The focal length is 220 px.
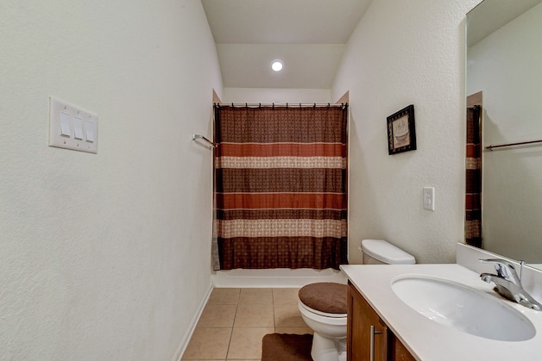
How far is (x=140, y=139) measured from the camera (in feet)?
3.08

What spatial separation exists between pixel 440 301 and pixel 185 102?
5.66 feet

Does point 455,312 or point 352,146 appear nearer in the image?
point 455,312

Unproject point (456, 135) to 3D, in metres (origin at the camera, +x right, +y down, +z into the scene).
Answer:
(0.88, -0.21, 1.04)

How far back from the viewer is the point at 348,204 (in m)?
2.32

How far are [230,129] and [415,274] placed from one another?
77.7 inches

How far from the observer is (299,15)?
6.56 feet

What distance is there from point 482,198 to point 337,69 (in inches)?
86.2

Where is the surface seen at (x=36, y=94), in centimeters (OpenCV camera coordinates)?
(-55, -20, 51)

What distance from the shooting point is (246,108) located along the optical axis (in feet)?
7.58

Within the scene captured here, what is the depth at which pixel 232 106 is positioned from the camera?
7.55ft

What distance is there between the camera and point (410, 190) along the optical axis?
133 centimetres

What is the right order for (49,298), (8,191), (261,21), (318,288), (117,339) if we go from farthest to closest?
(261,21) → (318,288) → (117,339) → (49,298) → (8,191)

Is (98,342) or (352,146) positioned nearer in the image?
(98,342)

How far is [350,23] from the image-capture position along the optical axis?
6.86 ft

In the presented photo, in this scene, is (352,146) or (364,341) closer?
(364,341)

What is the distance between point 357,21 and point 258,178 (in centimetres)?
176

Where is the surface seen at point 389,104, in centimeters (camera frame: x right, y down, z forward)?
(83, -53, 154)

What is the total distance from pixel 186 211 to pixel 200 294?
0.85 meters

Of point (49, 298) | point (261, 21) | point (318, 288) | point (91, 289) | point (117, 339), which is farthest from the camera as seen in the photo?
point (261, 21)

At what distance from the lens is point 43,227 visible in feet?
1.72

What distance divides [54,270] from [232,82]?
2.73 meters

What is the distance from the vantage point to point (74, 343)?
0.61 meters
